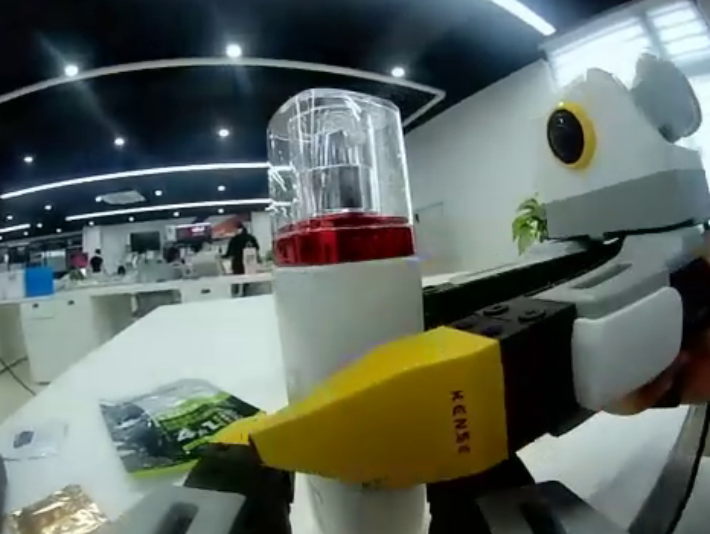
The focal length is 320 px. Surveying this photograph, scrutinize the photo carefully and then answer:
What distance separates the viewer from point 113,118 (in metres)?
2.58

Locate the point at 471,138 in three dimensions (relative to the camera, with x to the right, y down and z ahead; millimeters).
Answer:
(1225, -1345, 3035)

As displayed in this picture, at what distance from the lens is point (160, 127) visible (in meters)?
3.08

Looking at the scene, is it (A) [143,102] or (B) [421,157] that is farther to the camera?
(B) [421,157]

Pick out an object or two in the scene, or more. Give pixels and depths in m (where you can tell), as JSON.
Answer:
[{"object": "table", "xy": [180, 336]}, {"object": "crinkled gold foil sachet", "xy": [54, 525]}, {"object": "glossy green printed packet", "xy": [168, 423], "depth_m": 0.191}]

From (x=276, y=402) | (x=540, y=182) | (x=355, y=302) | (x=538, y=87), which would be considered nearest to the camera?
(x=355, y=302)

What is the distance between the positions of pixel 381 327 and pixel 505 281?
62 millimetres

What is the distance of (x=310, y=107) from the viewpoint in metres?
0.07

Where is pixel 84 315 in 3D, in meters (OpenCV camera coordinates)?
(-1.999, 0.364, 1.741)

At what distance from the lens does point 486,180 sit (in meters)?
2.87

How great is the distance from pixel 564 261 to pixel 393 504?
105 millimetres

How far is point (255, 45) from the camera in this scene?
2130 mm

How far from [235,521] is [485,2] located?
282.2 cm

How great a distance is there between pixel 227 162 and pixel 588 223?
186.37 inches

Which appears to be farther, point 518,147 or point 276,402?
point 518,147

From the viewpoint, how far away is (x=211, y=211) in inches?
187.59

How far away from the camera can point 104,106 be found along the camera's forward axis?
233.2cm

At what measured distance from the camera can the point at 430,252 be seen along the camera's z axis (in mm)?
3504
